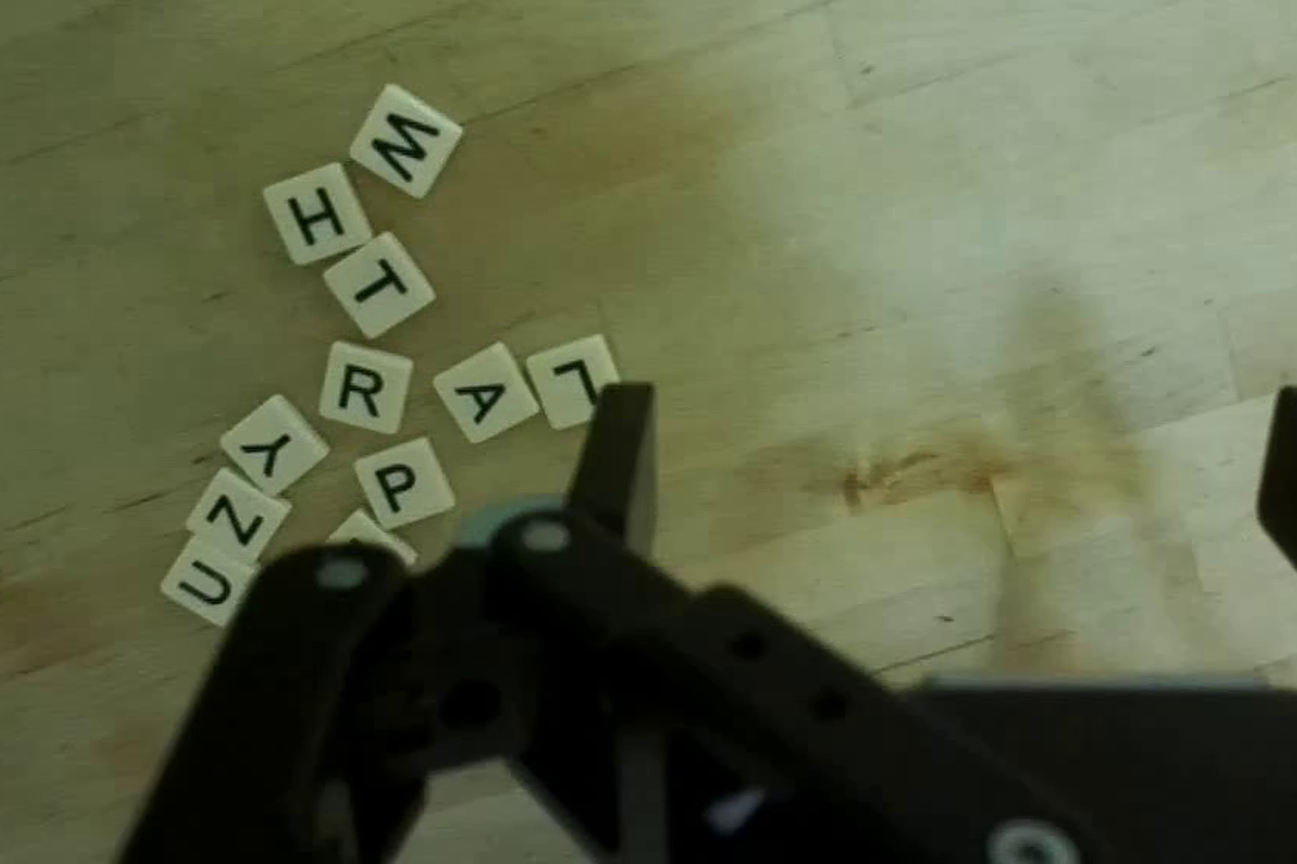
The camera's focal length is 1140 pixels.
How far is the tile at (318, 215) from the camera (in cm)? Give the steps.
Physical size ≈ 1.9 cm
Edge pixels: (301, 174), (334, 254)
Apparent size = sqrt((334 - 301)^2 + (254 - 174)^2) = 87 px
Depth = focal length * physical size / apparent size = 1140 * 1.9 / 87 = 24.9 cm
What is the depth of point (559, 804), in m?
0.111
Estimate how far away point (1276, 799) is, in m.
0.083
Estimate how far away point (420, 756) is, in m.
0.113
